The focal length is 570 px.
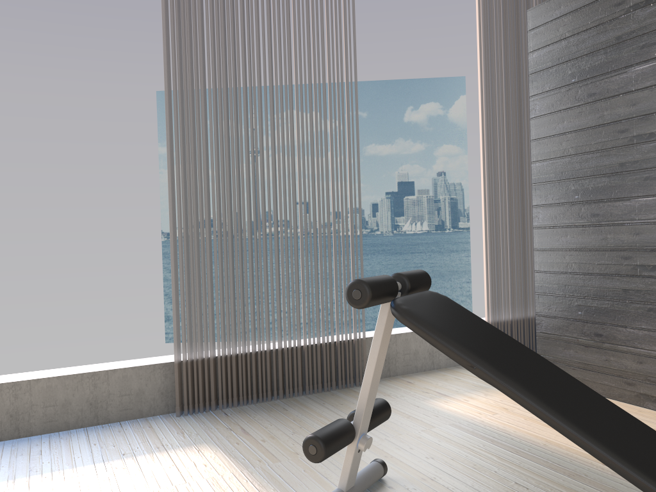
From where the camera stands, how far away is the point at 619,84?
278 centimetres

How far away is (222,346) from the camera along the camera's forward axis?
293cm

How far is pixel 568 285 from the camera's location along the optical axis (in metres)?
3.09

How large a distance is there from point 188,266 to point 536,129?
2.09 m

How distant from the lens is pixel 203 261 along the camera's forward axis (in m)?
2.88

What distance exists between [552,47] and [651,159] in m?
0.89

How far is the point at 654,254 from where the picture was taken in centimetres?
265

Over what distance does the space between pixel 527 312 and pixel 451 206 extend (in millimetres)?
28986

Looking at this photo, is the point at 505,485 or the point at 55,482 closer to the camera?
the point at 505,485

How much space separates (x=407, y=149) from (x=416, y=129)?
1263mm

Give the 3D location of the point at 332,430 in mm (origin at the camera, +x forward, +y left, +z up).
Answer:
(1682, -12, -545)

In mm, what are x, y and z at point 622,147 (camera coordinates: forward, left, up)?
(2784, -1442, 482)

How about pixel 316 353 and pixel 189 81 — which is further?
pixel 316 353

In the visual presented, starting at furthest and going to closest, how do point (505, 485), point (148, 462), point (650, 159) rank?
point (650, 159)
point (148, 462)
point (505, 485)

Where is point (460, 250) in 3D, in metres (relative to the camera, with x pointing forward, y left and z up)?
(32.19, -7.53, -0.24)

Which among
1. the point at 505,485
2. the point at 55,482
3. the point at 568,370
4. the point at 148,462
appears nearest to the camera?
the point at 505,485

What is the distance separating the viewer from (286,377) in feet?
10.1

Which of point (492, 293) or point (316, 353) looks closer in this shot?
point (316, 353)

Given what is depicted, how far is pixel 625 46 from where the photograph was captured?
274cm

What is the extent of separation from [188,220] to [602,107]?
2.17 meters

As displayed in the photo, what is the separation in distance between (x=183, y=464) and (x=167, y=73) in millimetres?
1820

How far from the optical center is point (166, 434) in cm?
258

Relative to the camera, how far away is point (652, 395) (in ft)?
8.80
